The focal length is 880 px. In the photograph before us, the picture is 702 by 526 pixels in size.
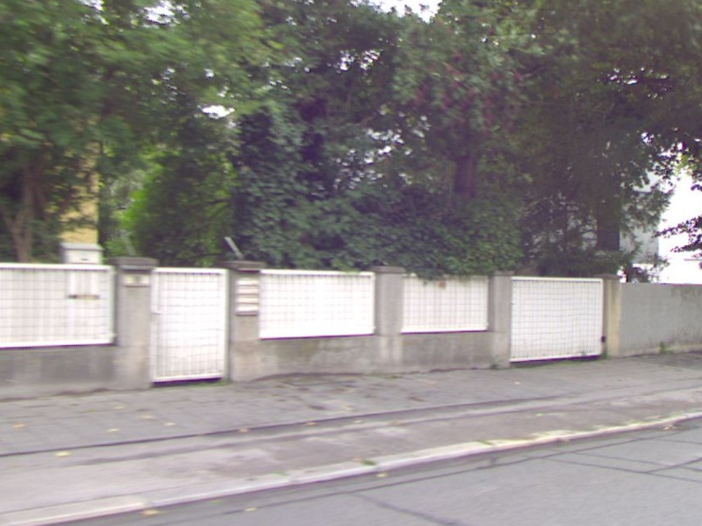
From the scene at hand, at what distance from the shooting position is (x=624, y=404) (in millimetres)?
11592

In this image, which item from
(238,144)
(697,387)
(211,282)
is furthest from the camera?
(697,387)

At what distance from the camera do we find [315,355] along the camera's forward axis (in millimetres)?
12311

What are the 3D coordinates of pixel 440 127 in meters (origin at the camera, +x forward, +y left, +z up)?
(12.41, -1.26, 1.84)

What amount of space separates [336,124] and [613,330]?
721cm

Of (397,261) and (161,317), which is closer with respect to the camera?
(161,317)

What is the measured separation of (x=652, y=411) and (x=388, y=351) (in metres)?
3.87

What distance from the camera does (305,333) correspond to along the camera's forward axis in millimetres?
12344

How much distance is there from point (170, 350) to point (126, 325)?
32.3 inches

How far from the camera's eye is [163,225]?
43.6ft

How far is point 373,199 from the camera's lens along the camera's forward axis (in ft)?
43.7

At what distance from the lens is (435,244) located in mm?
14212

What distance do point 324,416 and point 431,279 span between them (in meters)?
5.07

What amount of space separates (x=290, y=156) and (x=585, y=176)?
7994 millimetres

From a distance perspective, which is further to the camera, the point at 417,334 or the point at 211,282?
the point at 417,334

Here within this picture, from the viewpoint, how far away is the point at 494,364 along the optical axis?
581 inches

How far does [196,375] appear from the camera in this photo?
441 inches

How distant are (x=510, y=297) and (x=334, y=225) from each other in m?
3.84

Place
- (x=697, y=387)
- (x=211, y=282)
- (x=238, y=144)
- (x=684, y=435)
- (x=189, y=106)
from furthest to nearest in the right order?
1. (x=697, y=387)
2. (x=238, y=144)
3. (x=211, y=282)
4. (x=189, y=106)
5. (x=684, y=435)

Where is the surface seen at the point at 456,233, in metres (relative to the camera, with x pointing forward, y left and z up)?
(14.40, -1.72, 0.46)

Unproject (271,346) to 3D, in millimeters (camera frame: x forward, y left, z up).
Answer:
(11806, 1073, -1080)

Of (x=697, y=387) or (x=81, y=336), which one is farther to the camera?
(x=697, y=387)

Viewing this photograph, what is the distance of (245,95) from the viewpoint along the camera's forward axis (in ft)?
35.0
